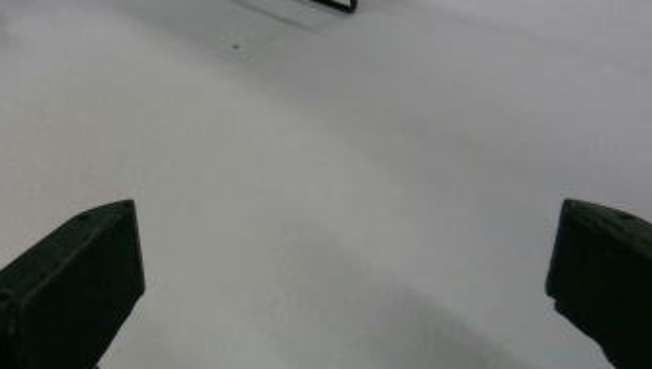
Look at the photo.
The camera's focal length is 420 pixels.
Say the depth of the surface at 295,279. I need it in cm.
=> 15.5 cm
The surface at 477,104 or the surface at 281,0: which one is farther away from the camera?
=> the surface at 281,0
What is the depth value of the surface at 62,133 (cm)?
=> 22.3 cm
